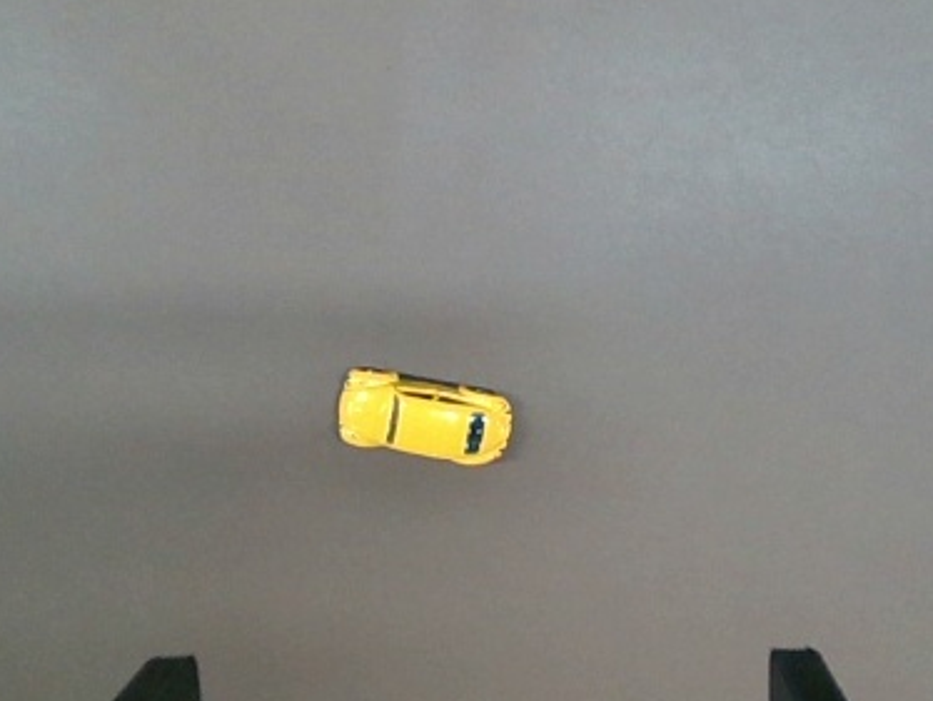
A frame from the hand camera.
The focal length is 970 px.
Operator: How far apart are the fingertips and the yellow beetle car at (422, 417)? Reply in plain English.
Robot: The yellow beetle car at (422, 417) sits 416 millimeters from the gripper's fingertips.
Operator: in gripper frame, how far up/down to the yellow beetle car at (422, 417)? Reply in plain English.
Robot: The TCP, moving up or down in the gripper's frame to center on the yellow beetle car at (422, 417), needs to go 48 millimeters down.
